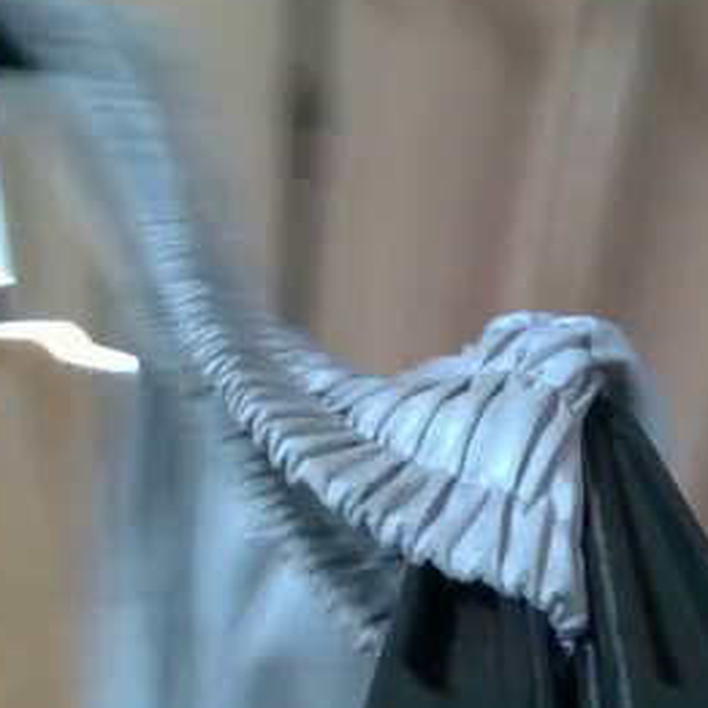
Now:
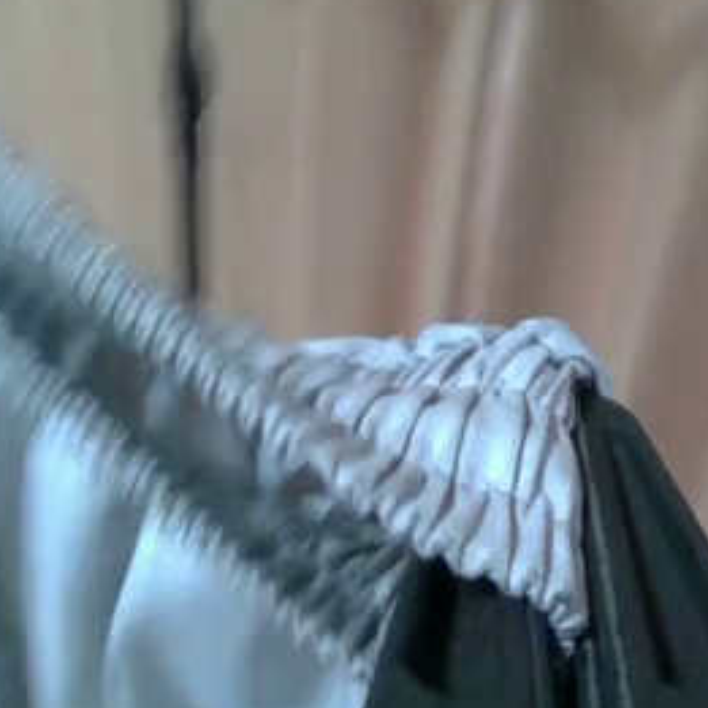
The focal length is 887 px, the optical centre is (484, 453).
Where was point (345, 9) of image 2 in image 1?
[452, 42]
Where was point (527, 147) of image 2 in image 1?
[623, 172]
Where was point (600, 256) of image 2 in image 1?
[692, 278]
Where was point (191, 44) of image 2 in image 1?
[303, 76]
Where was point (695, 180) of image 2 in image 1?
out of view
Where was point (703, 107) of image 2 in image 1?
out of view
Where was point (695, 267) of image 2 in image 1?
out of view
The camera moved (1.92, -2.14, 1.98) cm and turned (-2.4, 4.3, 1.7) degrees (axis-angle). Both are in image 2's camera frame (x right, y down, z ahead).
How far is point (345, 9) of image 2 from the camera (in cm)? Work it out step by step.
In image 1: (452, 42)
Lens distortion: small
Without the rotation = (452, 42) rotated by (2.4, -4.3, -1.7) degrees = (371, -5)
Shift in x = 371 − 345 = 26 px
Pixels from centre = 371 − 484 = -113 px
Depth = (focal length × move right − pixels from centre × move ahead) / shift = (887 × 1.92 − (-113) × 1.98) / 26 = (1703.04 − (-223.74)) / 26 = 1926.78 / 26 = 74.1 cm
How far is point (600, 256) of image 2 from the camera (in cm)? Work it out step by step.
In image 1: (692, 278)
Lens distortion: small
Without the rotation = (692, 278) rotated by (2.4, -4.3, -1.7) degrees = (619, 237)
Shift in x = 619 − 600 = 19 px
Pixels from centre = 619 − 484 = 135 px
Depth = (focal length × move right − pixels from centre × move ahead) / shift = (887 × 1.92 − 135 × 1.98) / 19 = (1703.04 − 267.3) / 19 = 1435.74 / 19 = 75.6 cm
